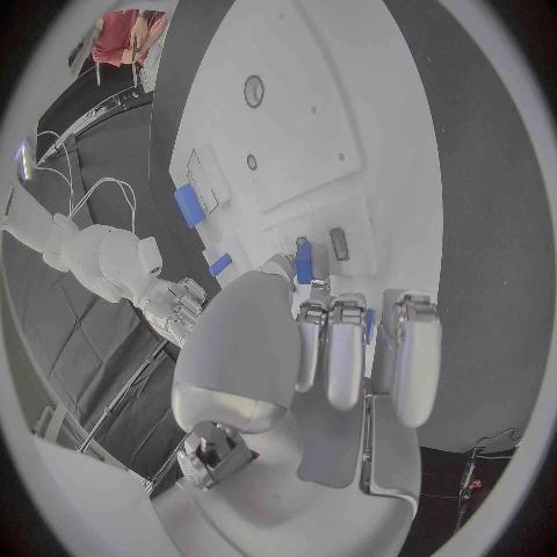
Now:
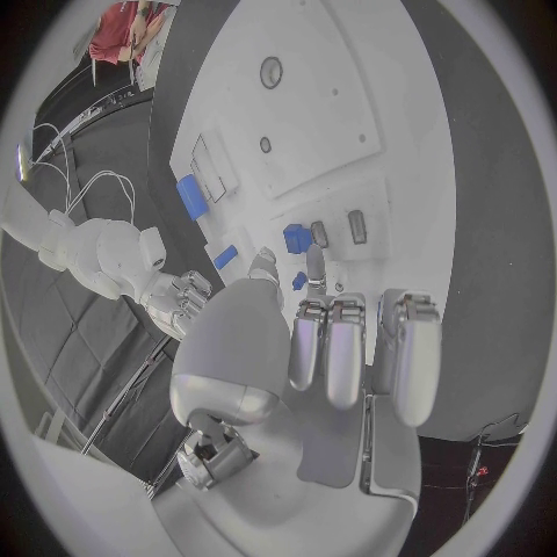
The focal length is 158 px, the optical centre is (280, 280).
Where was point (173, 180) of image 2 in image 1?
[172, 187]
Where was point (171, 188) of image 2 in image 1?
[169, 196]
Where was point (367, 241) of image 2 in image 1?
[349, 258]
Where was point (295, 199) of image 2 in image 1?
[281, 214]
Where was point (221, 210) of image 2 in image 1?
[215, 220]
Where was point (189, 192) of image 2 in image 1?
[186, 201]
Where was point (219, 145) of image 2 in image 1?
[212, 159]
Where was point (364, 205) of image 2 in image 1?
[345, 223]
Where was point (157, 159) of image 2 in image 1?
[157, 165]
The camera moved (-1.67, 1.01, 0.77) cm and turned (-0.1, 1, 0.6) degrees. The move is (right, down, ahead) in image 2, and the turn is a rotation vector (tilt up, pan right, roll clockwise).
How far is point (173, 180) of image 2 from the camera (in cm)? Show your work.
In image 1: (172, 187)
Lens distortion: too large to triangulate
Estimated depth ~ 31.9 cm
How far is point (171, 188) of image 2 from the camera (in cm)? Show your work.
In image 1: (169, 196)
Lens distortion: too large to triangulate
Estimated depth ~ 35.2 cm
